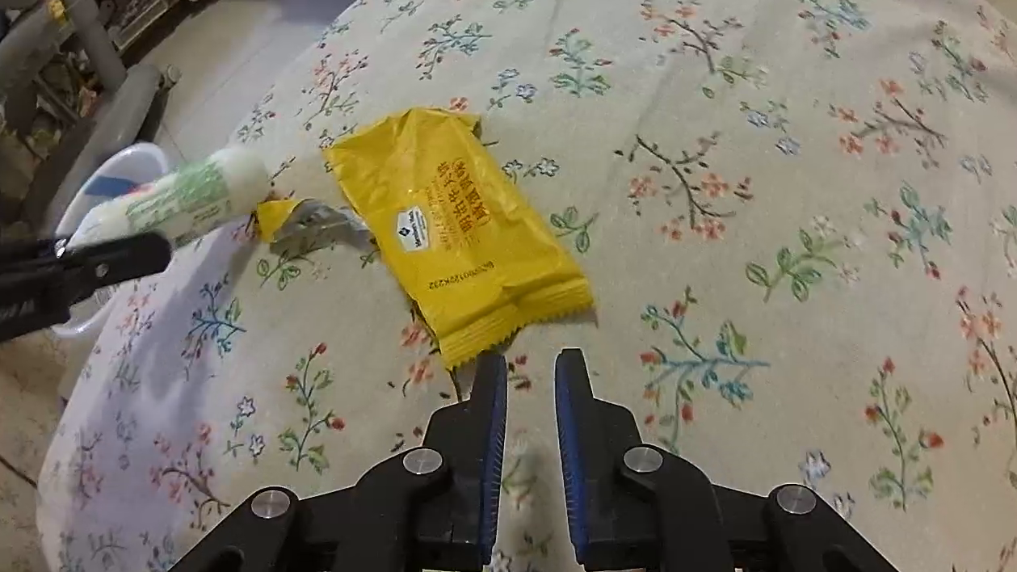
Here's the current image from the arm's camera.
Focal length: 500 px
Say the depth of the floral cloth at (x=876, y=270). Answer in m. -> Depth: 0.154 meters.
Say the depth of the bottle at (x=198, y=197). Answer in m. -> Depth: 0.191 meters.
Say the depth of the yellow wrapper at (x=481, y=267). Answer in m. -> Depth: 0.178 meters.
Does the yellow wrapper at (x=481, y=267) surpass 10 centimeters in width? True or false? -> False
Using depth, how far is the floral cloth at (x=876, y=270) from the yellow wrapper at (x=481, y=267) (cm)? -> 14.8 centimeters
